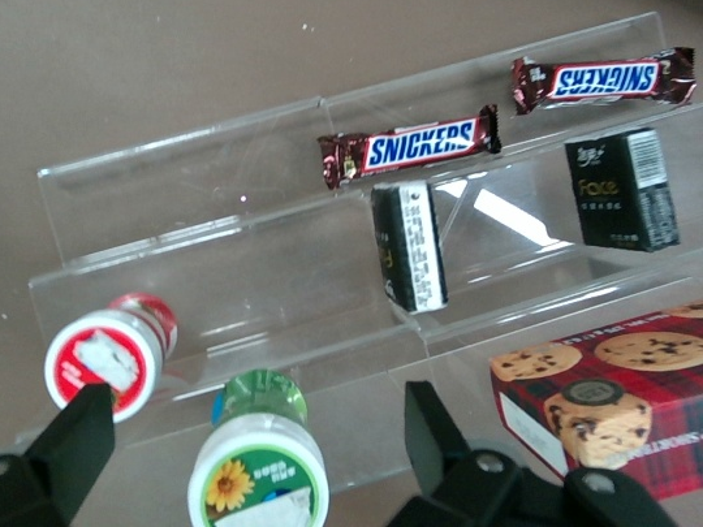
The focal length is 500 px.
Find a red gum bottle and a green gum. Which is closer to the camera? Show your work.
Red gum bottle: pixel (111, 355), depth ~ 24.9 cm
Green gum: pixel (257, 463), depth ~ 19.1 cm
Comparison: 19.1 < 24.9
Closer to the camera: green gum
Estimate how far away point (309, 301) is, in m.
0.425
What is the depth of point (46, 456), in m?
0.105
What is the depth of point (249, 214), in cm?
42.3
